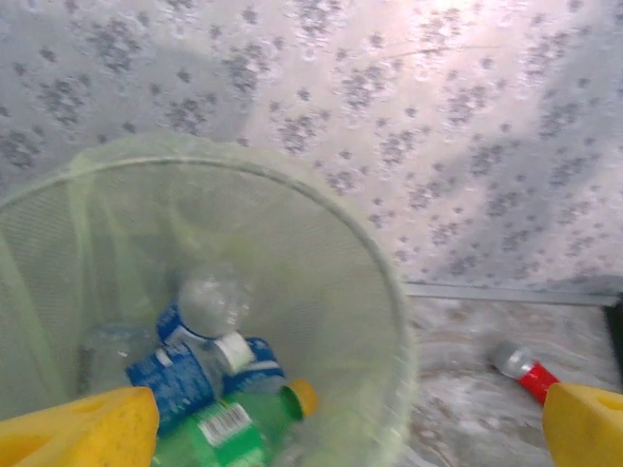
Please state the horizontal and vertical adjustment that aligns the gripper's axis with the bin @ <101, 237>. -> Left: 18.3 cm; down: 5.0 cm
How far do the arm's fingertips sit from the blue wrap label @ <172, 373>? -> Around 25.6 cm
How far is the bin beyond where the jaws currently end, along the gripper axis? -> Around 21.1 cm
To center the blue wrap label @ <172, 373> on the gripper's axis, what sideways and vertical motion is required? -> Left: 13.1 cm; down: 14.2 cm
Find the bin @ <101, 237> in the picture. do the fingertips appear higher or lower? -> Lower
